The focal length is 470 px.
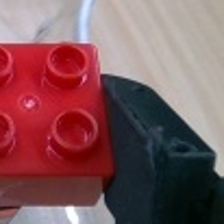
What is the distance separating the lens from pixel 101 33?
402 mm

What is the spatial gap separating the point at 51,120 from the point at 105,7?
0.33m

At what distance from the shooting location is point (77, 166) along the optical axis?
0.302 ft

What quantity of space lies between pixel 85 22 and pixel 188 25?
0.32 m

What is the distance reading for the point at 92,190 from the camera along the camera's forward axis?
9.7 centimetres

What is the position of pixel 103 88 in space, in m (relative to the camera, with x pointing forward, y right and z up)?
(0.101, -0.002, 0.005)

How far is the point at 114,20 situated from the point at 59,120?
33.2cm

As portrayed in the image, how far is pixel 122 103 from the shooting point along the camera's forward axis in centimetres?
9.2

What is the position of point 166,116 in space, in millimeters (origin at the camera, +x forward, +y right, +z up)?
(87, 9, -1)

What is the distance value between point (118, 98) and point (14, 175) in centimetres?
2.5

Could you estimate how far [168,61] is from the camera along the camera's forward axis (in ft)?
1.36

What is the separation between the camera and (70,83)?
10.0 cm

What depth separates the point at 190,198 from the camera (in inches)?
3.05

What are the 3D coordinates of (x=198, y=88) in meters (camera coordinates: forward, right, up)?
(0.414, 0.067, 0.020)

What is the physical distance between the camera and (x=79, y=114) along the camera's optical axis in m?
0.09

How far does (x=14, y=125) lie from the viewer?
0.09 meters
